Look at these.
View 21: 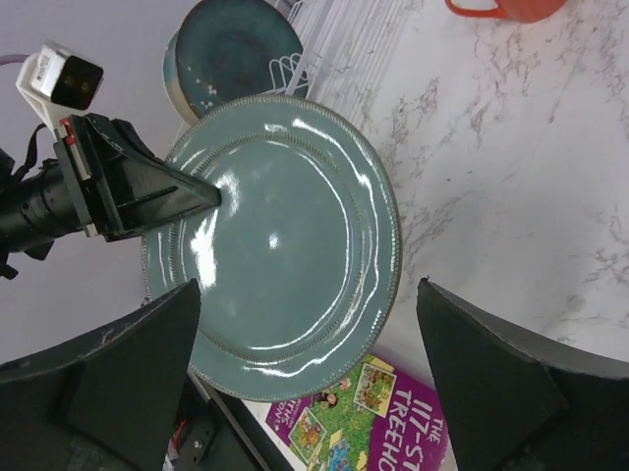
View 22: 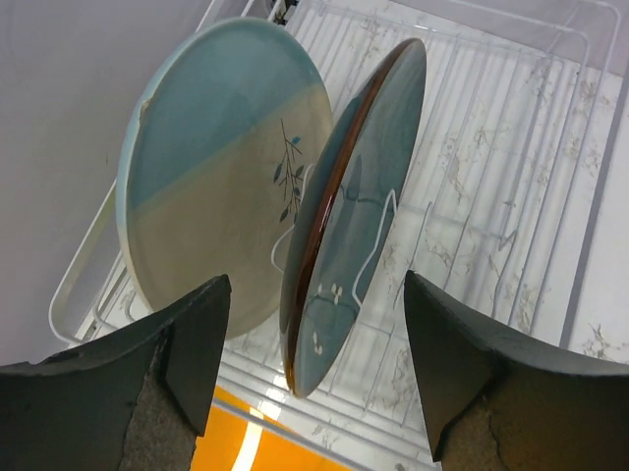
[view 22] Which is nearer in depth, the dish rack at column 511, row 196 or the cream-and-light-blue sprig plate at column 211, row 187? cream-and-light-blue sprig plate
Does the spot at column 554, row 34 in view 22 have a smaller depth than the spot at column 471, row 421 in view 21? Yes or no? no
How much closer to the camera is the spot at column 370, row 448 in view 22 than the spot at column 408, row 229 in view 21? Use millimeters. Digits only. 106
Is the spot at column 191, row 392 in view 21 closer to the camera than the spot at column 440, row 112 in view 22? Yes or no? no
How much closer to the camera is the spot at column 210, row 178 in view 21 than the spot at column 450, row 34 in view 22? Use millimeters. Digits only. 97
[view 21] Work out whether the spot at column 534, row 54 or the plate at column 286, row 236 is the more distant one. spot at column 534, row 54
